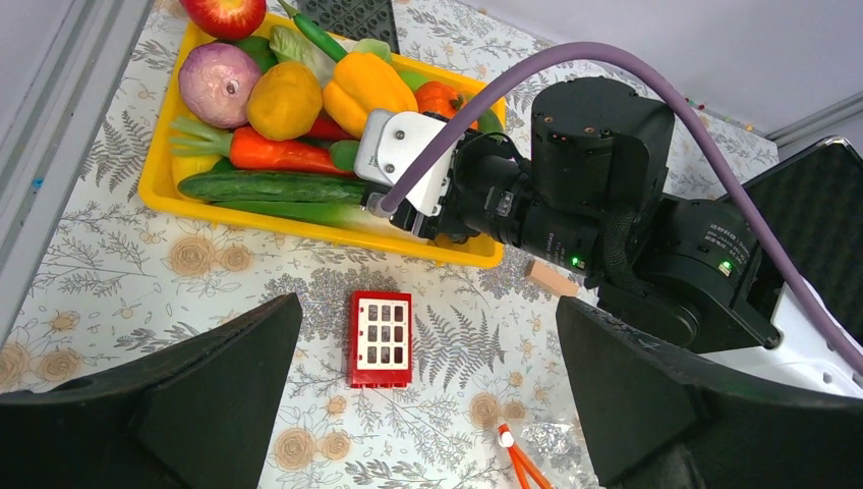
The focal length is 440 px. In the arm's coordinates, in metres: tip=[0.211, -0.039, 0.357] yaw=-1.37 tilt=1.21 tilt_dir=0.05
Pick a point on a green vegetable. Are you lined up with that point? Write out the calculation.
Green vegetable: at (243, 183)
Spot straight below the gripper: (310, 359)
Error right in the image: about -0.081 m
Error up in the image: about 0.148 m
Image right, in the arm's axes = (cos(yaw), sin(yaw)) = (cos(-1.37), sin(-1.37)) = (0.199, -0.980)
Image up, in the arm's axes = (-sin(yaw), cos(yaw)) = (0.980, 0.199)
Move = error right * image right + error up * image up = -0.081 * (0.199, -0.980) + 0.148 * (0.980, 0.199) = (0.129, 0.109) m
New position = tip + move = (0.211, -0.039) + (0.129, 0.109) = (0.340, 0.070) m
Length of the move = sqrt(0.129^2 + 0.109^2) = 0.169 m
Lined up (within 0.02 m)? 0.169 >= 0.02, so no
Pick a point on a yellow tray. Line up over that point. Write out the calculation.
Yellow tray: at (477, 254)
Spot straight below the gripper: (310, 359)
Error right in the image: about 0.178 m
Error up in the image: about 0.124 m
Image right, in the arm's axes = (cos(yaw), sin(yaw)) = (cos(-1.37), sin(-1.37)) = (0.199, -0.980)
Image up, in the arm's axes = (-sin(yaw), cos(yaw)) = (0.980, 0.199)
Move = error right * image right + error up * image up = 0.178 * (0.199, -0.980) + 0.124 * (0.980, 0.199) = (0.157, -0.150) m
New position = tip + move = (0.211, -0.039) + (0.157, -0.150) = (0.368, -0.189) m
Length of the move = sqrt(0.157^2 + (-0.150)^2) = 0.217 m
Lined up already (within 0.02 m)? 0.217 >= 0.02, so no
